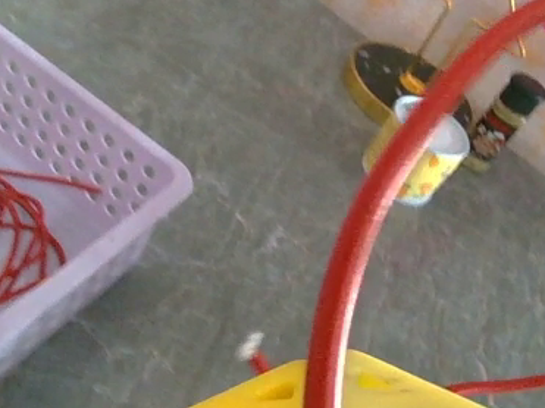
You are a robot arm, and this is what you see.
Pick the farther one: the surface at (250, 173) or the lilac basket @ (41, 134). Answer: The surface at (250, 173).
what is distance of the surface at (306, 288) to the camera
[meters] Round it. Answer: 0.40 meters.
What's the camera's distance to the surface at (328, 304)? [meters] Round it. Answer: 0.07 meters.
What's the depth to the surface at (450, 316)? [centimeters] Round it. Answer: 44 centimeters.
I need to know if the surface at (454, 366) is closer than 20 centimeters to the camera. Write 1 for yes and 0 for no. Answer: 0
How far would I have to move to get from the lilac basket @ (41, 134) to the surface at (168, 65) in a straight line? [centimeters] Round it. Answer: 18 centimeters.
